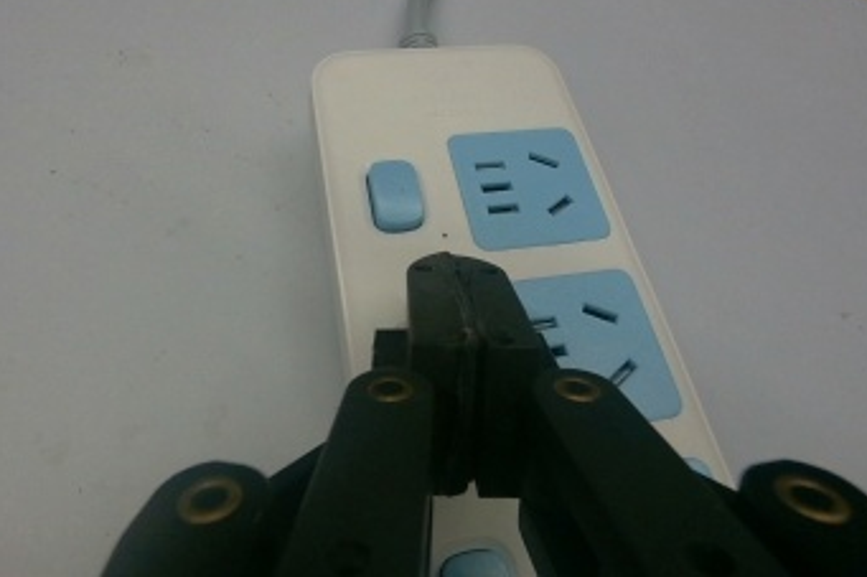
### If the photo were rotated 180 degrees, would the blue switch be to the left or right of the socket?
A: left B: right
B

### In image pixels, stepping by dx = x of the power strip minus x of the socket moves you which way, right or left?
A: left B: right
A

